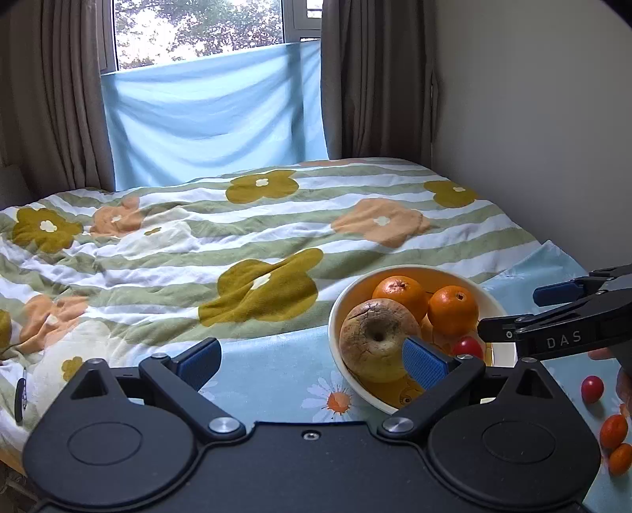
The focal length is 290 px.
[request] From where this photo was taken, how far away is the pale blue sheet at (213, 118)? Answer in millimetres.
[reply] Its depth is about 1253 millimetres.
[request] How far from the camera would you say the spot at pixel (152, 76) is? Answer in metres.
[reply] It's about 1.024 metres away.
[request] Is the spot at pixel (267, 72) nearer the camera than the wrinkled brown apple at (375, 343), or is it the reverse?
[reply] The closer one is the wrinkled brown apple at (375, 343).
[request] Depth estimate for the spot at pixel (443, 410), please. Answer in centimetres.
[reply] It's roughly 6.8 centimetres from the lens.
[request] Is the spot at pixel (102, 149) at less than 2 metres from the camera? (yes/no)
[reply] Yes.
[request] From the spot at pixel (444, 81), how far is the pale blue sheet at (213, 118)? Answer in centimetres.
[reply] 114.3 centimetres or so.
